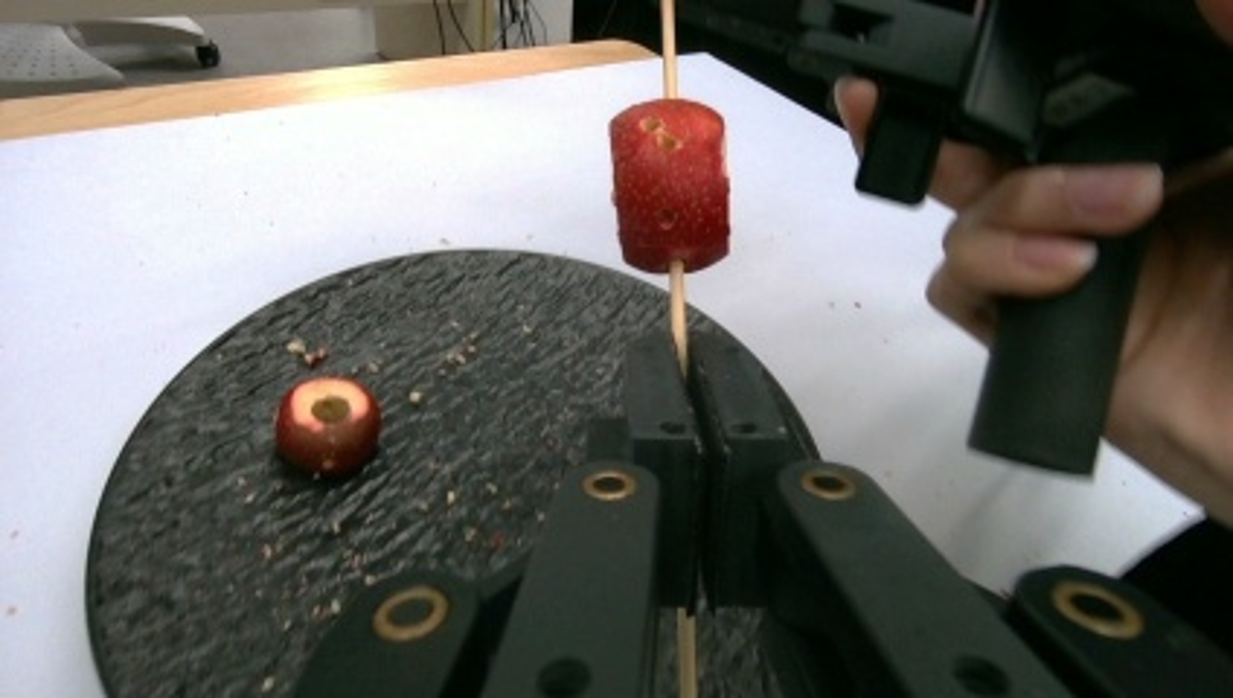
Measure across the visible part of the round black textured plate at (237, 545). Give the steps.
Actual size ≈ 20.0 cm
Edge pixels: (89, 611), (641, 283)
Size in the image = sqrt((641 - 89)^2 + (611 - 283)^2) = 642 px
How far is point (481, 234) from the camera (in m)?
0.313
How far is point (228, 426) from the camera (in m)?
0.190
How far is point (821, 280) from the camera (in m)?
0.335
